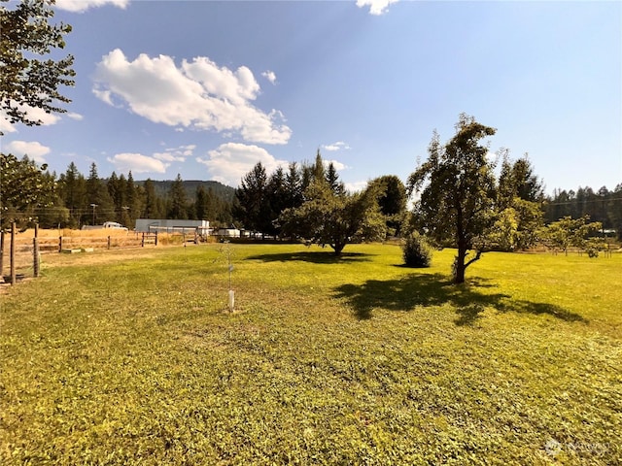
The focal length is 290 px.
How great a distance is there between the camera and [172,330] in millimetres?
7004

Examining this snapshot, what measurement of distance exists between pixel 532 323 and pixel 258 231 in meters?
43.4

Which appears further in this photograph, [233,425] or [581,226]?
[581,226]

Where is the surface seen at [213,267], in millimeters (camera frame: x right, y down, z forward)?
(-5552, 1961, 16562)

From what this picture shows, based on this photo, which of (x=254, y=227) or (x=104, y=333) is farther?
(x=254, y=227)

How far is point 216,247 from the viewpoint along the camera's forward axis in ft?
108

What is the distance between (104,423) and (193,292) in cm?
717

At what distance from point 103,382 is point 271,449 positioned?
10.5ft

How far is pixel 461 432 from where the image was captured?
3689mm

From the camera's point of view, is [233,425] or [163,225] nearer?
[233,425]

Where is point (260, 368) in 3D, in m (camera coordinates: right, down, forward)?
(-0.90, 2.43, 5.23)

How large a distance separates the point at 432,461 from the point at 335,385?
174 cm

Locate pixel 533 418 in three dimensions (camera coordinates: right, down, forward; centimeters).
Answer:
(301, 252, 395)

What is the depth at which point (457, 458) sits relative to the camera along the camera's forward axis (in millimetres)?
3285

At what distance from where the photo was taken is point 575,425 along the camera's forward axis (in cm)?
384

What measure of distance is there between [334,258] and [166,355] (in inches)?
683

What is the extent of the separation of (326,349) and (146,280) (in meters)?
10.3

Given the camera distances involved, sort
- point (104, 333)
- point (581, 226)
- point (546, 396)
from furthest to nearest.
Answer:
point (581, 226)
point (104, 333)
point (546, 396)

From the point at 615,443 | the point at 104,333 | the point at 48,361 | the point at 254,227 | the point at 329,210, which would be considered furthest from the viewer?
the point at 254,227

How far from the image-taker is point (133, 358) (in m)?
5.55

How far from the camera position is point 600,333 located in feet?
23.3

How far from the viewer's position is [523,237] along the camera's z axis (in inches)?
433

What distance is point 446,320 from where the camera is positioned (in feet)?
26.2
